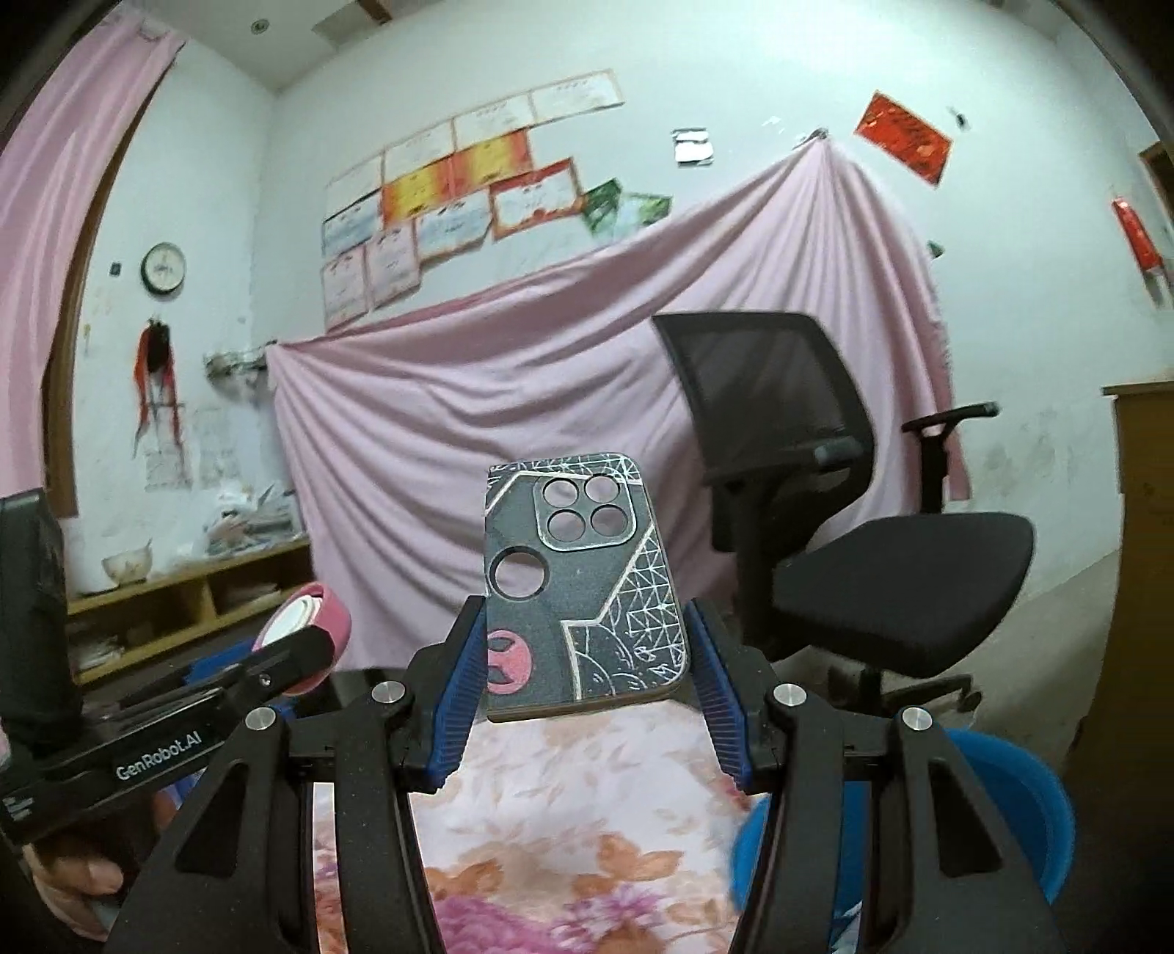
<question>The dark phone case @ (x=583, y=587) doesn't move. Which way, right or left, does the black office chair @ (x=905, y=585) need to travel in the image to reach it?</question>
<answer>Left.</answer>
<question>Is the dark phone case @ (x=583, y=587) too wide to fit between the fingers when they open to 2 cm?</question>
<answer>Yes.</answer>
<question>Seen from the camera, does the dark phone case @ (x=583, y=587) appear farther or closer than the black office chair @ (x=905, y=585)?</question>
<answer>Closer.</answer>
